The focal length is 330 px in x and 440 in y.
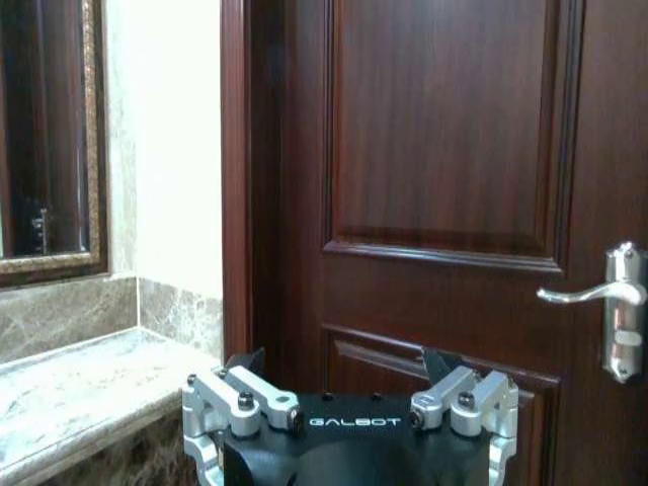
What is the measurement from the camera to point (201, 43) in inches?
30.58

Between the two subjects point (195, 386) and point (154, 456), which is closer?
point (195, 386)

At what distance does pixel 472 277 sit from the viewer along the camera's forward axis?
560 millimetres

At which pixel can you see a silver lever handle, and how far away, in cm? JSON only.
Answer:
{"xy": [624, 292], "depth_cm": 42.9}

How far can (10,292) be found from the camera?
702 mm

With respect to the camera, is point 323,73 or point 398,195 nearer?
point 398,195

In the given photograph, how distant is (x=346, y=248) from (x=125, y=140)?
0.67 m

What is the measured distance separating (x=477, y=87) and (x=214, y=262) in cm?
59.9

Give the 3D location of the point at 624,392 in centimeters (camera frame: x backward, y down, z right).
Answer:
(-45.9, 15.2, 41.2)

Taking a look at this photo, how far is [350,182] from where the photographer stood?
676mm

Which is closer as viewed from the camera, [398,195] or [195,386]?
[195,386]

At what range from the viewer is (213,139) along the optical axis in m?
0.76

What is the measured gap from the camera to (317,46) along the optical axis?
2.312 ft

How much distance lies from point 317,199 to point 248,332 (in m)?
0.26

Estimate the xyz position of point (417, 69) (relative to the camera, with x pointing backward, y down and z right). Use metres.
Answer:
(-0.594, -0.240, 0.161)

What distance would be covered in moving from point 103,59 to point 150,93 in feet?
0.37

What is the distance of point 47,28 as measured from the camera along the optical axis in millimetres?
766

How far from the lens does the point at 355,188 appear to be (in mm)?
671
